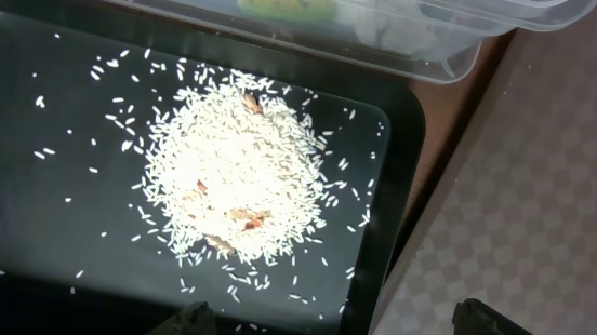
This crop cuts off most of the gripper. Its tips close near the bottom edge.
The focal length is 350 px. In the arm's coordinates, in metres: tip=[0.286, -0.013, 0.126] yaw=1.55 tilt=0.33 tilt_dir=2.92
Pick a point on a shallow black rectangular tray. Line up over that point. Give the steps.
Shallow black rectangular tray: pixel (83, 324)
Where the gripper would land: (317, 219)
Gap right in the image ≈ -0.148 m
Gap up in the image ≈ -0.066 m
Image right, in the arm's axes = (cos(yaw), sin(yaw)) = (cos(1.55), sin(1.55)) = (0.021, 1.000)
Image up, in the arm's axes = (-sin(yaw), cos(yaw)) = (-1.000, 0.021)
Move = gap right * image right + gap up * image up = -0.148 * (0.021, 1.000) + (-0.066) * (-1.000, 0.021) = (0.063, -0.149) m
Goal = tip + move = (0.286, -0.013) + (0.063, -0.149) = (0.349, -0.162) m
Length of the move = sqrt(0.063^2 + (-0.149)^2) = 0.162 m
Already lined up (within 0.02 m)? 0.162 >= 0.02, so no
